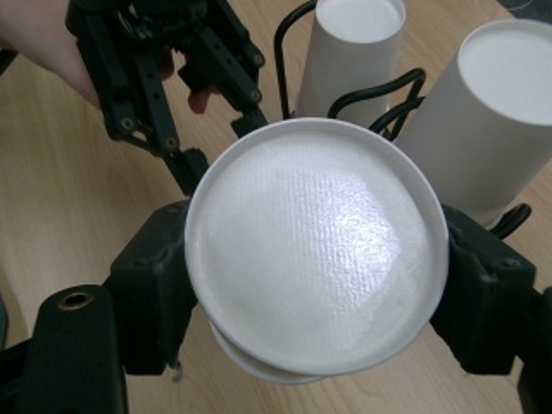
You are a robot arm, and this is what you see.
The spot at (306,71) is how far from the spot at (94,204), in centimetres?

22.7 centimetres

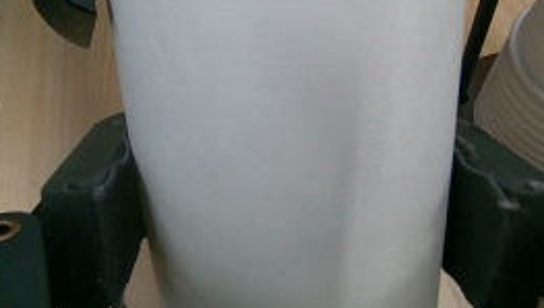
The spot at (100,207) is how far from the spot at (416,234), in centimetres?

5.0 centimetres

